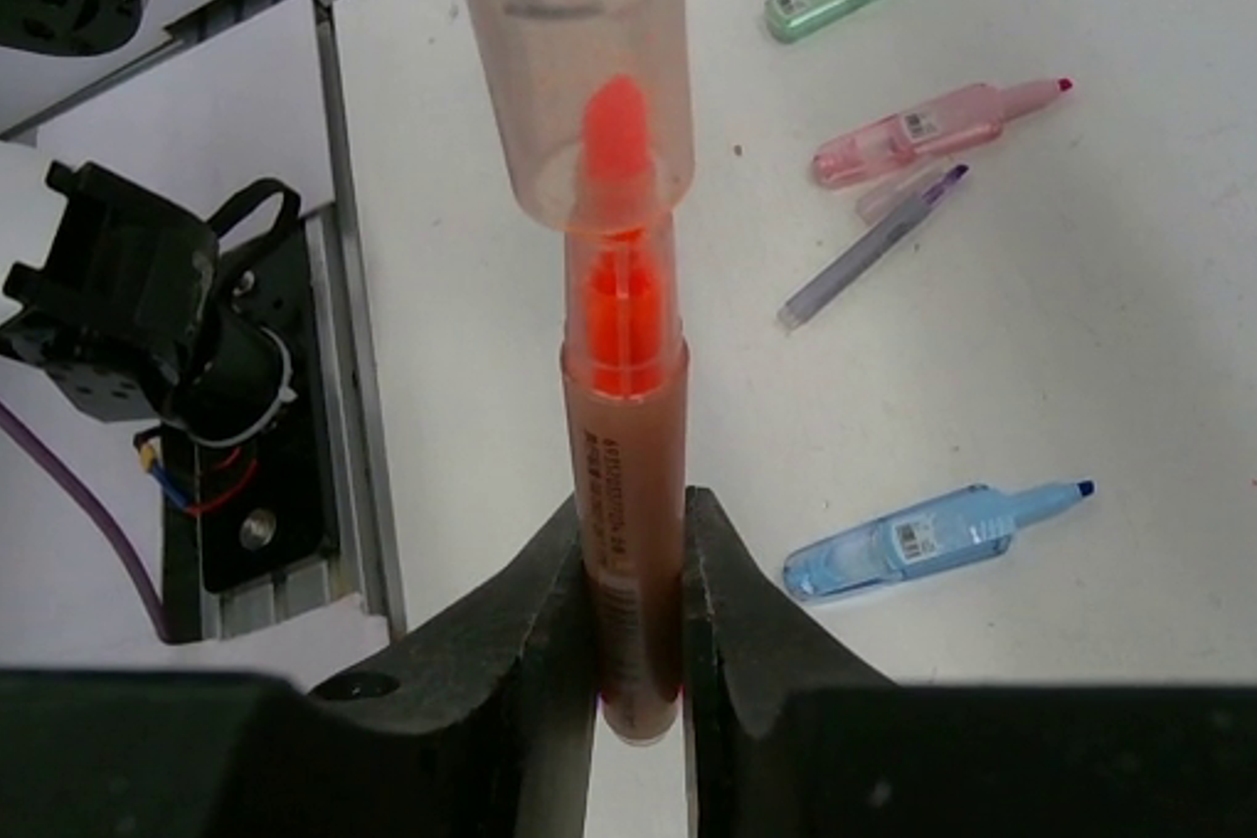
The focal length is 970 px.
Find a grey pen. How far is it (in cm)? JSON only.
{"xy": [913, 210], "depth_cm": 41.9}
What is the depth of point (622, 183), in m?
0.075
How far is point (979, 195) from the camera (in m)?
0.421
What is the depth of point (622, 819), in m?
0.361
